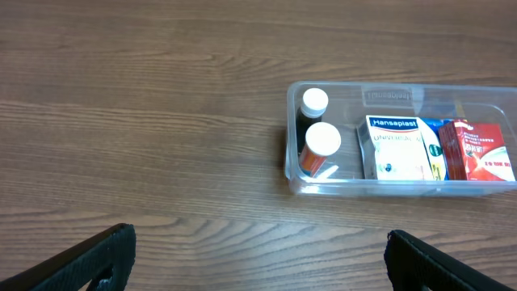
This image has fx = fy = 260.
<question>Would the bottle at x=321, y=136 make it through a 10 mm-wide passage? (Y/N)</question>
<answer>N</answer>
<question>How much distance separates the camera from the bottle at x=321, y=136?</question>
<answer>254 mm</answer>
